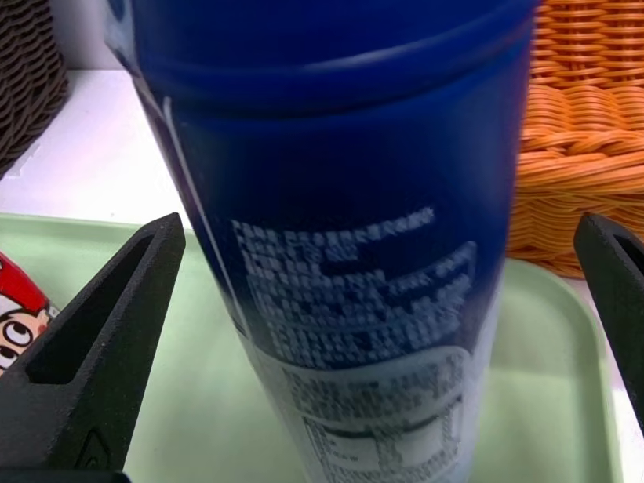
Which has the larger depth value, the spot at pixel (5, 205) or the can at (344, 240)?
spot at pixel (5, 205)
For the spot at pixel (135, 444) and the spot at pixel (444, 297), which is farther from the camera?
spot at pixel (135, 444)
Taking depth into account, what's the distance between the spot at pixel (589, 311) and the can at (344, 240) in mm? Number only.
160
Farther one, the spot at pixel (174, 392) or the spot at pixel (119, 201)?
spot at pixel (119, 201)
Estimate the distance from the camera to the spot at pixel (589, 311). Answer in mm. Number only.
179
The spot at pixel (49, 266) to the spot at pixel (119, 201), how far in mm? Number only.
52
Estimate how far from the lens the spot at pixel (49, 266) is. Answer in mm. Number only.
243
